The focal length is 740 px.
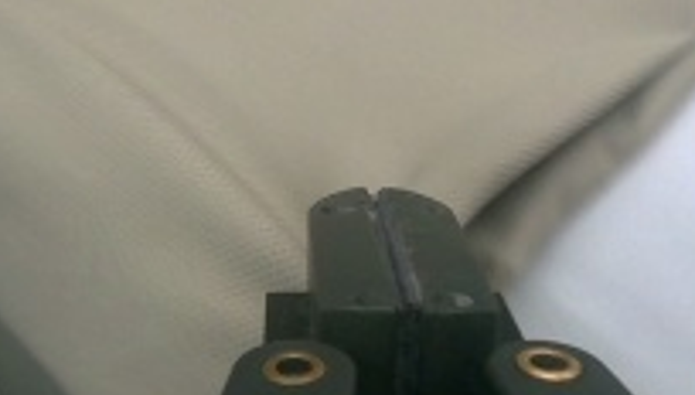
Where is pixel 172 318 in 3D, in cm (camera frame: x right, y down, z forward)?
(-3.0, 2.0, 12.3)

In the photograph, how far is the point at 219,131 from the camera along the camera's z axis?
0.15m

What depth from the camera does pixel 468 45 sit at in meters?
0.17

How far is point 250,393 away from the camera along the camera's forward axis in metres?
0.07

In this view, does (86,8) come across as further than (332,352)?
Yes

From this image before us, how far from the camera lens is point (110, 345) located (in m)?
0.12

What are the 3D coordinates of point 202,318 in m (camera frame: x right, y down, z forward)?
(-0.024, 0.020, 0.122)

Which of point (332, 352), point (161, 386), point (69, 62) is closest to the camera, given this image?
point (332, 352)

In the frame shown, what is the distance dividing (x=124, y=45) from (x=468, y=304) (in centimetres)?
11.5

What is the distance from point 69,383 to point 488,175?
83 millimetres

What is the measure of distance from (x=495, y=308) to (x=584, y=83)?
3.52 inches

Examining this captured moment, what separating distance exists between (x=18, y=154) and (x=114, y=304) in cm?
4.2

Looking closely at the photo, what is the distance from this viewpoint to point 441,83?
0.16m

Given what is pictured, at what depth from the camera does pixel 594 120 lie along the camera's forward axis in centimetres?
15.1

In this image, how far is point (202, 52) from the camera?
0.17 meters

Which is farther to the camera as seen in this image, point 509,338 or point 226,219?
point 226,219

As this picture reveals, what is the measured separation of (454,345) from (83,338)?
7.3 cm

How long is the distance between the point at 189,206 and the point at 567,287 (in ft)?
0.22

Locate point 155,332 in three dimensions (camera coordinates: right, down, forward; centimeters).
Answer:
(-3.2, 2.3, 12.2)

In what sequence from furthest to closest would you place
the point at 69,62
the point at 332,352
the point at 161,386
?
the point at 69,62 > the point at 161,386 > the point at 332,352

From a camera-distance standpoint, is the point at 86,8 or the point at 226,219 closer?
the point at 226,219

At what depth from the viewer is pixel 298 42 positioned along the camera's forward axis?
17.0cm

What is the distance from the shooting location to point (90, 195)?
13.8cm
